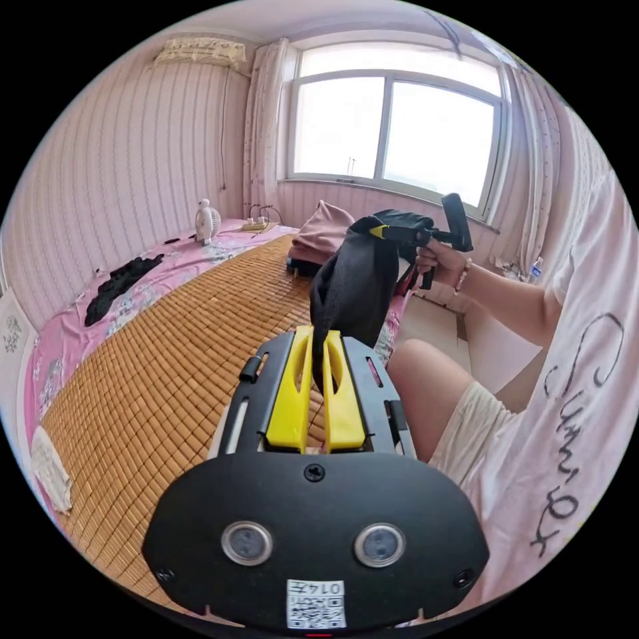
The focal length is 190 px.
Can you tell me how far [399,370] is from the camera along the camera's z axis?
558 millimetres

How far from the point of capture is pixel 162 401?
1.397 ft

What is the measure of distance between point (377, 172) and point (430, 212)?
810 mm

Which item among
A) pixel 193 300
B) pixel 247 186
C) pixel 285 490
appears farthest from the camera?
pixel 247 186

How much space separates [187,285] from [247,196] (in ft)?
7.175

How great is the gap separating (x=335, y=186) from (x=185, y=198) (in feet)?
6.031

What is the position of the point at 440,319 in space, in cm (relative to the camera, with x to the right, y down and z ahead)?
(138.0, -7.0, 194.1)

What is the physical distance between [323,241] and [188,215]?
211.2 cm

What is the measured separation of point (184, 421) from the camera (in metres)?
0.400

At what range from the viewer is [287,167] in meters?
2.095

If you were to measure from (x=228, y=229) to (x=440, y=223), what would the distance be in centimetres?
223.0

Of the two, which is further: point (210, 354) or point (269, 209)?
point (269, 209)

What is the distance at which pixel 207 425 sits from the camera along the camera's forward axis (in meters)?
0.407

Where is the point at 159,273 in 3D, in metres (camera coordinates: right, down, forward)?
(-1.150, -0.371, 0.995)

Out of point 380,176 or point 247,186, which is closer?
point 380,176

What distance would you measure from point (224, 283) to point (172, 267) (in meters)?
0.594

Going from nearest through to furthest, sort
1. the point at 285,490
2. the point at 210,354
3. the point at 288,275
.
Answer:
the point at 285,490, the point at 210,354, the point at 288,275

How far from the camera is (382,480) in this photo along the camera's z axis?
0.043 m

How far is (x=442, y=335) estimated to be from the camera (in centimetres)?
175.1

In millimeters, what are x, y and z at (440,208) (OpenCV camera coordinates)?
(1226, -1220, 1489)

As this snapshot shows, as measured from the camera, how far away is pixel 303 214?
7.387 feet

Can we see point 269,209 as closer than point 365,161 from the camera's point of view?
No

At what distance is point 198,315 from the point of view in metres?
0.721
